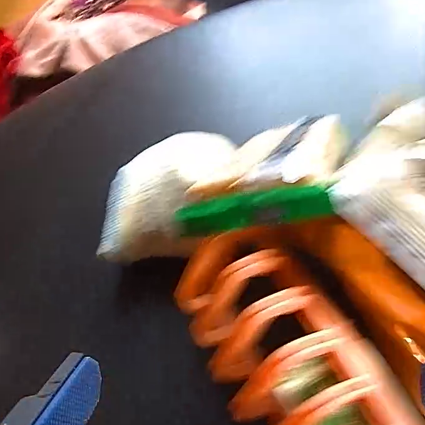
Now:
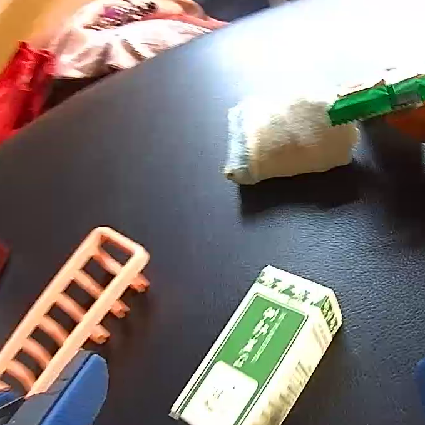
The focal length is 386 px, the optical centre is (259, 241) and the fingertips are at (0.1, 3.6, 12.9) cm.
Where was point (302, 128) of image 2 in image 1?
[166, 220]
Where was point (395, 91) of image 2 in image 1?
[253, 203]
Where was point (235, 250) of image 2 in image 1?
[104, 338]
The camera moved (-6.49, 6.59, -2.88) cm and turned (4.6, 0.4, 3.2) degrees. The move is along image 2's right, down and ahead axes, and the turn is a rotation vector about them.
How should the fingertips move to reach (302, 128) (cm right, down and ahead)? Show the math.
Same point in image 1: (166, 220)
Lens distortion: small
With the camera's turn undone = (166, 220) rotated by (-4.6, -0.4, -3.2) degrees = (163, 256)
Disparity in x = 163 - 302 = -139 px
Pixels from centre = 163 - 259 = -96 px
Depth = (focal length * move right - pixels from centre * move ahead) / disparity = (386 * (-6.49) - (-96) * (-2.88)) / (-139) = (-2505.14 - 276.48) / (-139) = -2781.62 / (-139) = 20.0 cm
Right of the camera ≈ 2.3 cm
Down from the camera ≈ -6.1 cm
From the fingertips = (right, down, depth) - fingertips = (2.3, -6.1, 20.0) - (0.1, 3.6, 12.9) = (2.2, -9.7, 7.1) cm
Between the fingers? no
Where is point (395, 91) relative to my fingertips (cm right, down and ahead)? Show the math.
Same point in image 1: (253, 203)
Lens distortion: too large to triangulate
Depth ≈ 15.8 cm
Right of the camera ≈ 6.2 cm
Down from the camera ≈ -6.8 cm
From the fingertips = (right, down, depth) - fingertips = (6.2, -6.8, 15.8) - (0.1, 3.6, 12.9) = (6.1, -10.4, 2.9) cm
Between the fingers? no
